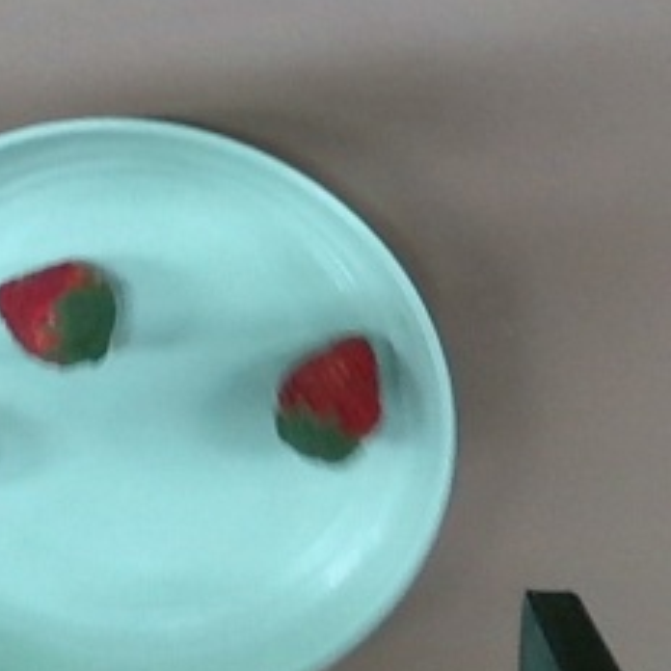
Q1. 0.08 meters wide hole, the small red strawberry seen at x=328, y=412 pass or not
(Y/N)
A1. Y

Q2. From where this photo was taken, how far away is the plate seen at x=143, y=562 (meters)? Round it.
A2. about 0.37 meters

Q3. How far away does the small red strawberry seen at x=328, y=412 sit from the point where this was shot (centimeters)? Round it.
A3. about 34 centimeters

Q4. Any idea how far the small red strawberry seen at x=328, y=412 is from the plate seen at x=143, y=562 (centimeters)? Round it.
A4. about 9 centimeters

